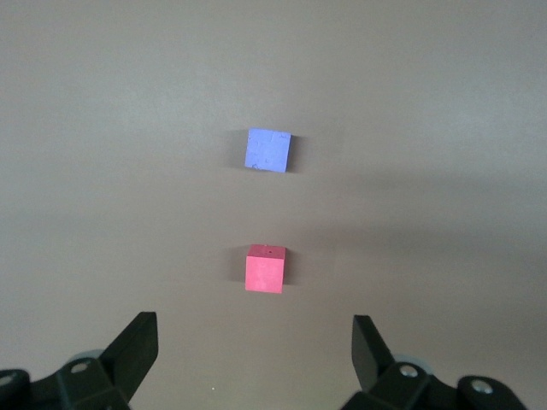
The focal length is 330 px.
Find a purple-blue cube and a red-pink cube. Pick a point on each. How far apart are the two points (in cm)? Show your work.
Purple-blue cube: pixel (267, 144), depth ≈ 48.8 cm
Red-pink cube: pixel (265, 260), depth ≈ 52.5 cm
Offset in the image plane ≈ 17.6 cm
Depth offset = 52.5 - 48.8 = 3.7 cm
Total distance = sqrt(offset in the image plane^2 + depth offset^2) = sqrt(17.6^2 + 3.7^2) = 18.0 cm
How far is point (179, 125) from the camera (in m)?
0.547
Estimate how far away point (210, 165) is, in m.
0.558
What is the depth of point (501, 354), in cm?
59.7
